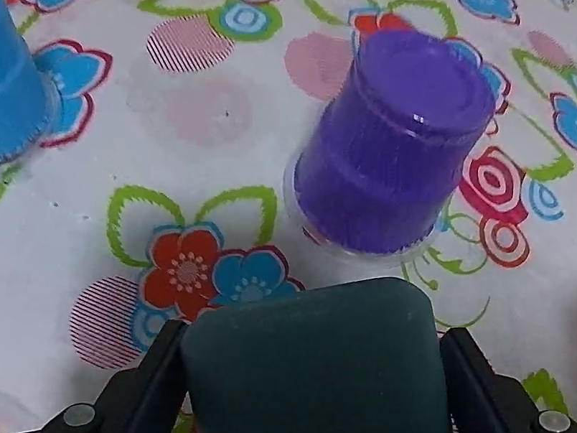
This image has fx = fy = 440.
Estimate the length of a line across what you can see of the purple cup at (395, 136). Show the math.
Physical span: about 9.6 cm
Opposite edges: (339, 246), (447, 38)
Span in pixels = sqrt((447 - 339)^2 + (246 - 38)^2) = 234 px
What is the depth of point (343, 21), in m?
0.287
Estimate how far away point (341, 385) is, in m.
0.090
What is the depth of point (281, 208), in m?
0.201
